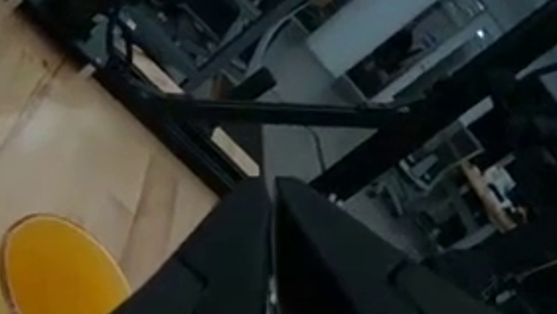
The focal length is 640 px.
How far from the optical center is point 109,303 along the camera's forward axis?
0.33 meters

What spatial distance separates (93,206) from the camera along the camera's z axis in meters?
0.55

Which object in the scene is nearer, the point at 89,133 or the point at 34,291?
the point at 34,291

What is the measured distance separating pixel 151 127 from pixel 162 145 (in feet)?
0.09

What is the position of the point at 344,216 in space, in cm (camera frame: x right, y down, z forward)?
(0.9, 0.8, 9.0)

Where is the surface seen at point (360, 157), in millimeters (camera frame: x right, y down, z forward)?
(94, -1, 768)

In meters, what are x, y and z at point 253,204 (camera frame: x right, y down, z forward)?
(-0.004, 0.007, 0.093)

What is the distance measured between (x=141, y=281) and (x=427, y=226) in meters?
5.09

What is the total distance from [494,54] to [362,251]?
2.274 ft

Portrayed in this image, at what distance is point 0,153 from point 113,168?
0.14m

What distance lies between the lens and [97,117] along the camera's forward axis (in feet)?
2.13

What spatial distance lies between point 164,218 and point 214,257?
57.9 cm

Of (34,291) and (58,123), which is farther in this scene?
(58,123)

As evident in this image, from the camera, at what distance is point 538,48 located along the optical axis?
718 millimetres

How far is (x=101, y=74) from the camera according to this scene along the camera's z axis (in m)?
0.69

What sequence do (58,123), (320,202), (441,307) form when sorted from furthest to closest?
(58,123), (320,202), (441,307)

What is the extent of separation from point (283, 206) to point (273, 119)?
2.119 ft

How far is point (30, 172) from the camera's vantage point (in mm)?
500

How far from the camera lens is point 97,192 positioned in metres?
0.56

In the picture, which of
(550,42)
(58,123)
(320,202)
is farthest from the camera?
(550,42)

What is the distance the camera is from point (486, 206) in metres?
5.01

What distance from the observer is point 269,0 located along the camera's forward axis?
268.8cm
